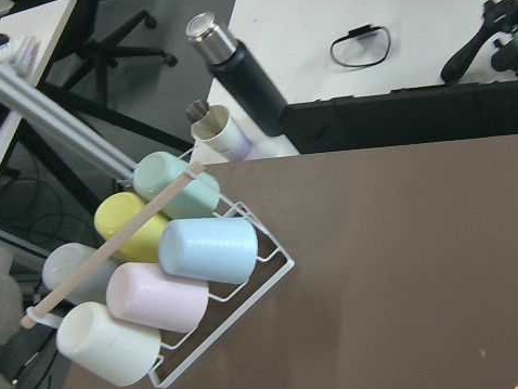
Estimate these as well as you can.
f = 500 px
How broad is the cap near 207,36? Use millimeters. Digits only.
51
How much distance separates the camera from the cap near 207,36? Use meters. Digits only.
0.724
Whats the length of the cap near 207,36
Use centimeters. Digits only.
7.4
